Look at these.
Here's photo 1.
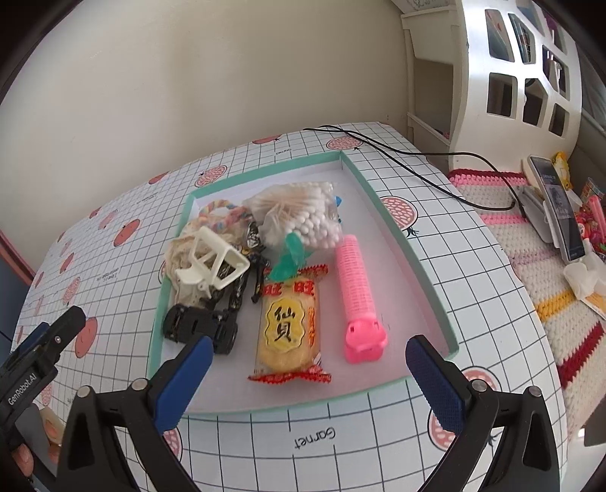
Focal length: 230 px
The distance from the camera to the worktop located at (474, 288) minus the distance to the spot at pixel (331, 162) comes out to -0.134 metres.
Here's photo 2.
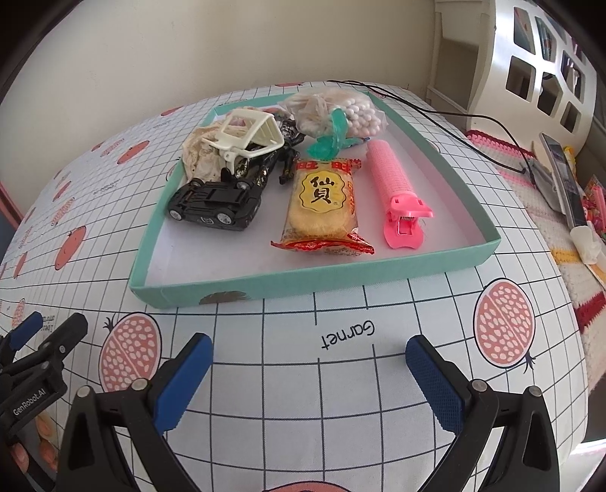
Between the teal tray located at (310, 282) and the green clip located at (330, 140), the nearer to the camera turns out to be the teal tray.
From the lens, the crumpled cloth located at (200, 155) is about 0.184 metres away.
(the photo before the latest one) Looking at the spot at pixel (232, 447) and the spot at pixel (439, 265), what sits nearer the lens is the spot at pixel (232, 447).
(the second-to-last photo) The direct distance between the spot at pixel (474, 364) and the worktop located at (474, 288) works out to 0.073 metres.
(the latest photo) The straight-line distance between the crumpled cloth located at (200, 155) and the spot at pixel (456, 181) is 0.223 metres.
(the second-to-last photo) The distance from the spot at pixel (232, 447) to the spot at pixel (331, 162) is 0.348 metres.
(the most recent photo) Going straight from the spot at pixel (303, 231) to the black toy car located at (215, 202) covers 0.064 metres.
